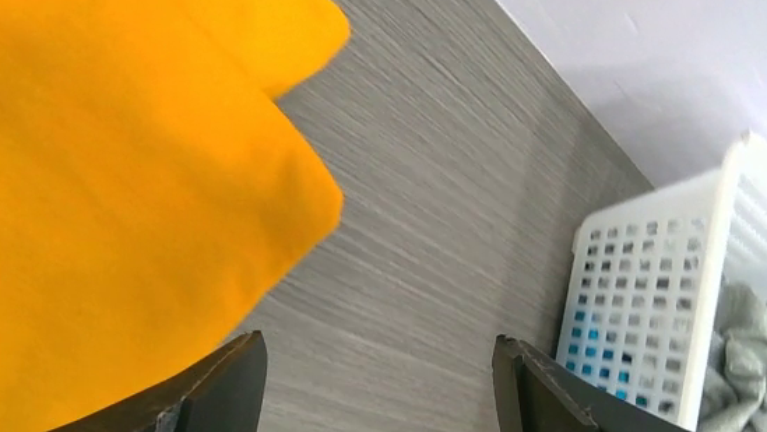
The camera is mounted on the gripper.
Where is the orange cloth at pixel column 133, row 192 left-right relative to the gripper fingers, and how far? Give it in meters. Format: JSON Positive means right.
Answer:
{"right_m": -0.087}
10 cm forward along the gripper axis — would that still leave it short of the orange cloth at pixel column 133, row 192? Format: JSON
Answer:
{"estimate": false}
